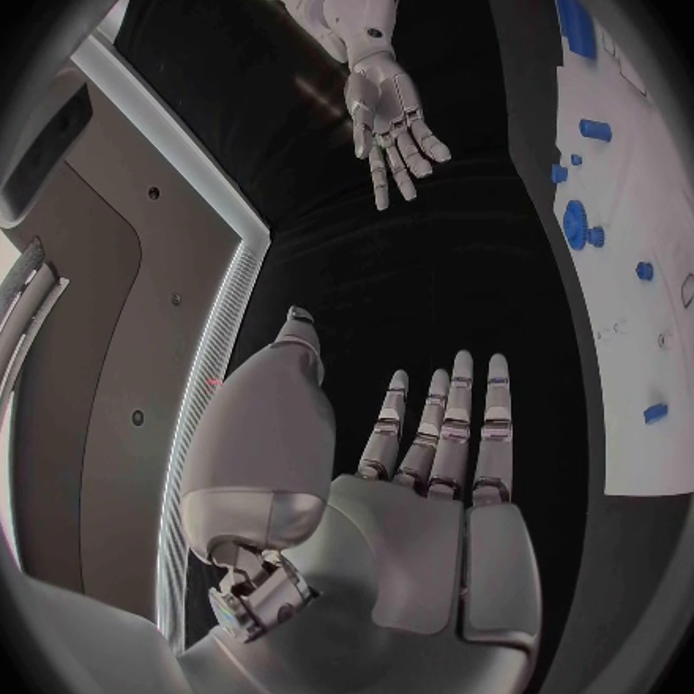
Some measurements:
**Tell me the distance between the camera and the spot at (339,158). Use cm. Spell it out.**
One hundred six centimetres.

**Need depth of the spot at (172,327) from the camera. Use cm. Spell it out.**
One hundred centimetres.

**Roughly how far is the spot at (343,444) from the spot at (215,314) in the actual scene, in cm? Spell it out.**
One hundred five centimetres.

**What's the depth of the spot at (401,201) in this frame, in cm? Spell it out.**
Ninety-four centimetres.

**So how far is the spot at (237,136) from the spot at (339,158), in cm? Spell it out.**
Sixty-six centimetres.

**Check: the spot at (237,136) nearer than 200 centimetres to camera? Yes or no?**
Yes.

